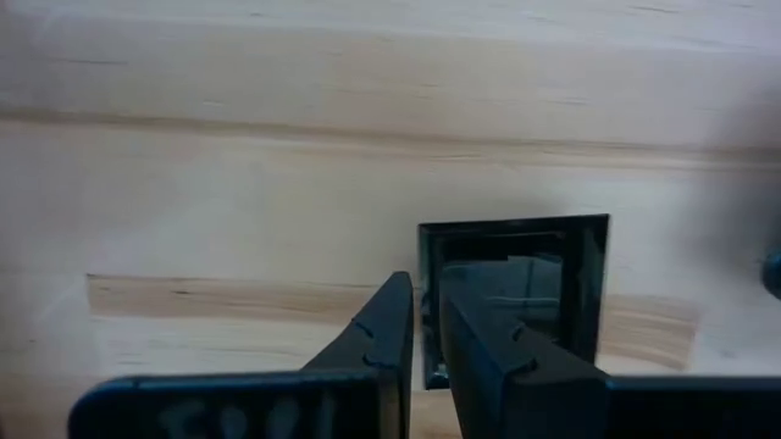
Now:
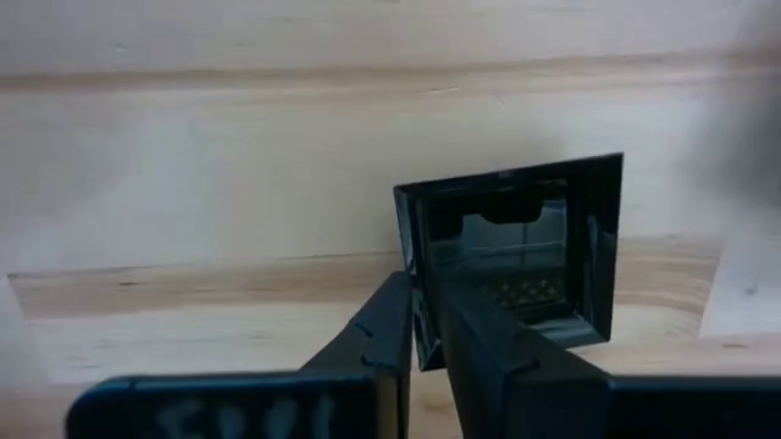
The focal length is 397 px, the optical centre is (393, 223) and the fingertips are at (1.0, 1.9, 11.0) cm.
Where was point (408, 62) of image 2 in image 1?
[438, 132]
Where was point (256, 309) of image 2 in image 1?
[285, 326]
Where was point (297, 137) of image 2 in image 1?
[340, 182]
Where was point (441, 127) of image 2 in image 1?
[461, 184]
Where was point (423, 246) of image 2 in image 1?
[437, 277]
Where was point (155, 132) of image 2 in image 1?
[224, 169]
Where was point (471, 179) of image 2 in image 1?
[483, 224]
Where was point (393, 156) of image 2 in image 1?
[418, 203]
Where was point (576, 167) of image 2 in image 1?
[571, 222]
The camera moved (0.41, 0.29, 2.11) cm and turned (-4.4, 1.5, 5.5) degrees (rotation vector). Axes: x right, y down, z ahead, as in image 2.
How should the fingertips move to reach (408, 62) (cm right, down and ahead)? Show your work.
Same point in image 1: (438, 132)
Lens distortion: small
Without the rotation = (438, 132) rotated by (4.4, -1.5, -5.5) degrees = (418, 96)
Parallax in y = 96 − 62 = 34 px
Pixels from centre = 96 − 223 = -127 px
Depth = (focal length × move down − pixels from centre × move ahead) / parallax = (397 × 0.29 − (-127) × 2.11) / 34 = (115.13 − (-267.97)) / 34 = 383.1 / 34 = 11.3 cm
Right of the camera = (x − centre x) × depth / focal length = (408 − 393) × 11.3 / 397 = 0.4 cm
Down from the camera = (y − centre y) × depth / focal length = (62 − 223) × 11.3 / 397 = -4.6 cm
From the fingertips = (right, down, depth) − fingertips = (0.4, -4.6, 11.3) − (1.0, 1.9, 11.0) = (-0.6, -6.5, 0.3) cm
Would the fingertips close on that exact spot? no
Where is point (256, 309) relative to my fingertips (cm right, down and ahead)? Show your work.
Same point in image 1: (285, 326)
Lens distortion: small
Without the rotation = (285, 326) rotated by (4.4, -1.5, -5.5) degrees = (285, 305)
Parallax in x = 285 − 256 = 29 px
Pixels from centre = 285 − 393 = -108 px
Depth = (focal length × move right − pixels from centre × move ahead) / parallax = (397 × 0.41 − (-108) × 2.11) / 29 = (162.77 − (-227.88)) / 29 = 390.65 / 29 = 13.5 cm
Right of the camera = (x − centre x) × depth / focal length = (256 − 393) × 13.5 / 397 = -4.7 cm
Down from the camera = (y − centre y) × depth / focal length = (309 − 223) × 13.5 / 397 = 2.9 cm
From the fingertips = (right, down, depth) − fingertips = (-4.7, 2.9, 13.5) − (1.0, 1.9, 11.0) = (-5.7, 1.0, 2.5) cm
Would the fingertips close on that exact spot? no
